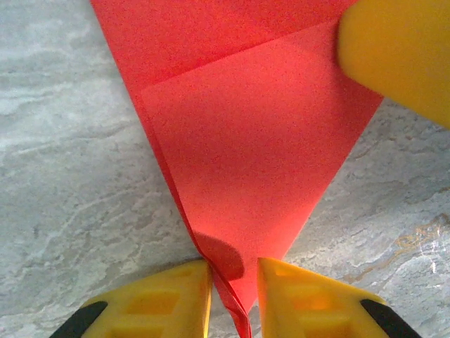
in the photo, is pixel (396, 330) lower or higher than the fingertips Lower
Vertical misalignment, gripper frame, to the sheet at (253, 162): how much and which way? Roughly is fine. Up 4 centimeters
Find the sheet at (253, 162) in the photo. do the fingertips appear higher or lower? Lower
